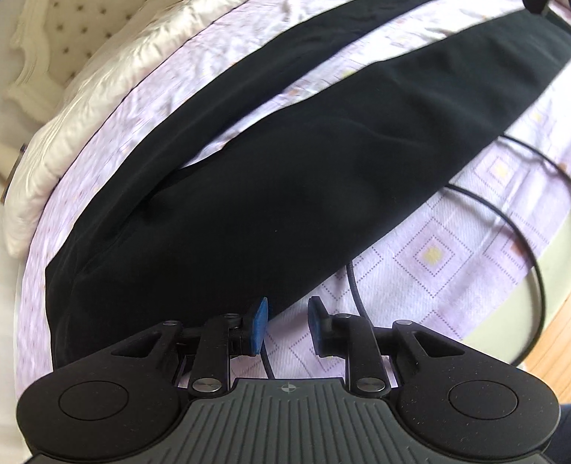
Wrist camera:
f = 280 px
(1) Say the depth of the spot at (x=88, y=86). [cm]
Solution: ~72.3 cm
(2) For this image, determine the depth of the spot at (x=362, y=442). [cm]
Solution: ~4.1 cm
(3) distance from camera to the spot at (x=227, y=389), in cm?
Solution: ~6.0 cm
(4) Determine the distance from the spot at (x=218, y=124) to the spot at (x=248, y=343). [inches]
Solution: ~9.6 in
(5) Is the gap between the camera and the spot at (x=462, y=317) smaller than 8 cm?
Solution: no
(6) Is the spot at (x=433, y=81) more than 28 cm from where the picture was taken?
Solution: no
